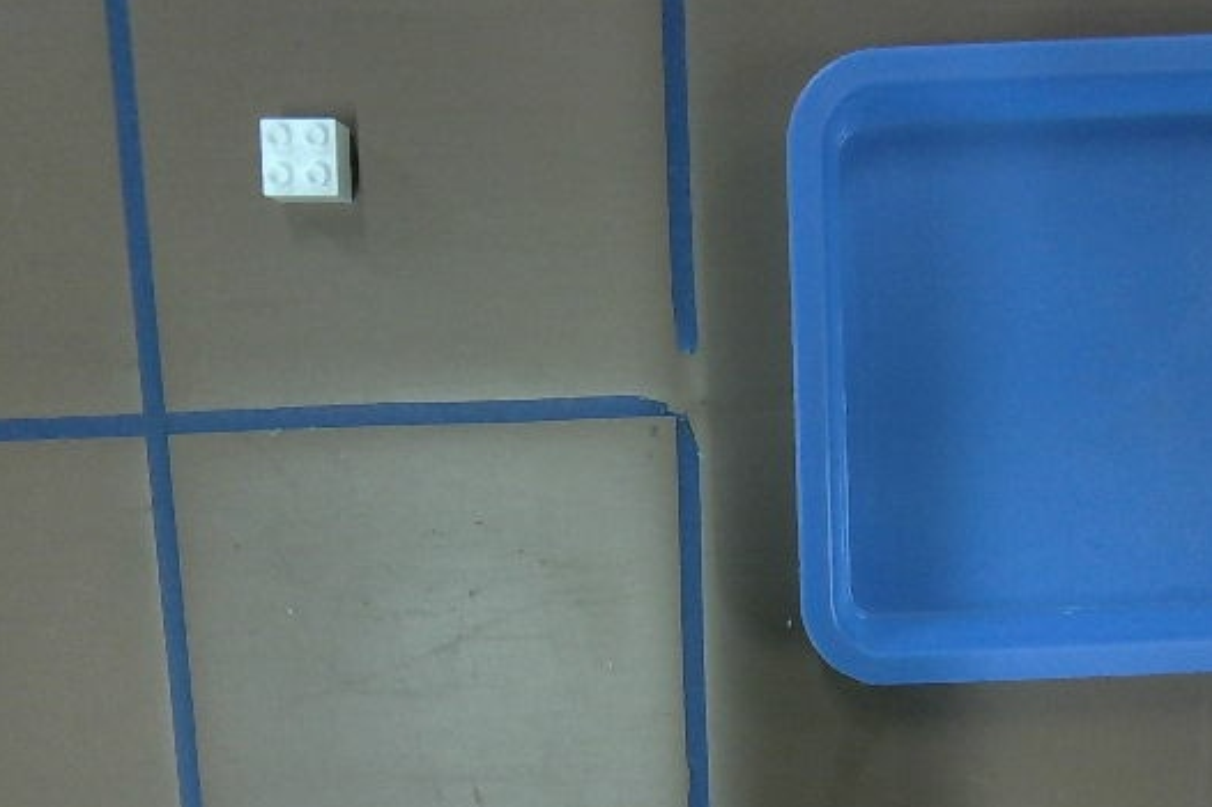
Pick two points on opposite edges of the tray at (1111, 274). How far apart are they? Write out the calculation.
Physical span ≈ 26.3 cm
Edge pixels: (1104, 43), (1124, 673)
Span in the image = sqrt((1124 - 1104)^2 + (673 - 43)^2) = 630 px
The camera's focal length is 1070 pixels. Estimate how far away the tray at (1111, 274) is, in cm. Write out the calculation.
Distance = focal length * physical span / span in the image = 1070 * 26.3 / 630 = 44.7 cm
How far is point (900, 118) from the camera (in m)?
0.461
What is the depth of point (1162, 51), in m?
0.428
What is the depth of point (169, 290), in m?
0.477
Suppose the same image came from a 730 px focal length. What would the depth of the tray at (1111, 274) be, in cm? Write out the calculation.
Distance = focal length * physical span / span in the image = 730 * 26.3 / 630 = 30.5 cm
